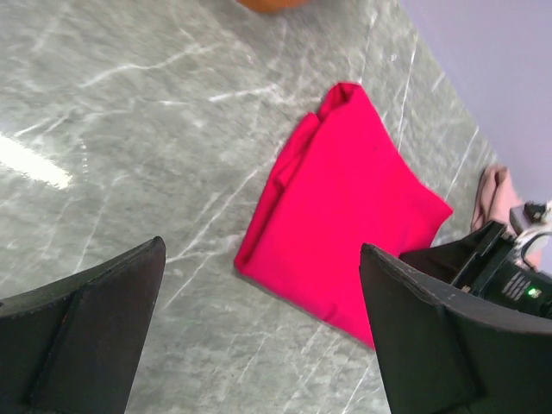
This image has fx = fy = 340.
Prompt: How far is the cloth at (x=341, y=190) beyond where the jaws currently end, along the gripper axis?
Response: 17.6cm

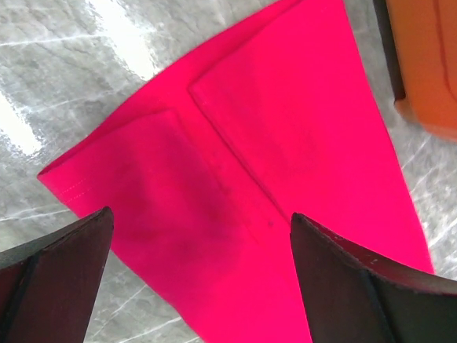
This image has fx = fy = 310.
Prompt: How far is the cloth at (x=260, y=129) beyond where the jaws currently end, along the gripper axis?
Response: 9.9cm

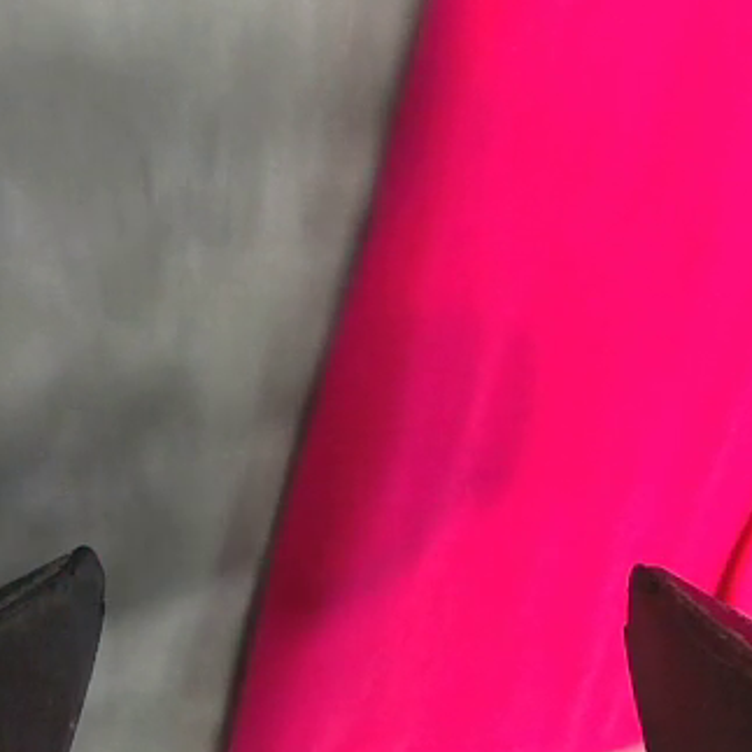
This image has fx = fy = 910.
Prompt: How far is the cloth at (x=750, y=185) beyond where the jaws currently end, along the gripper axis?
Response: 8.8cm

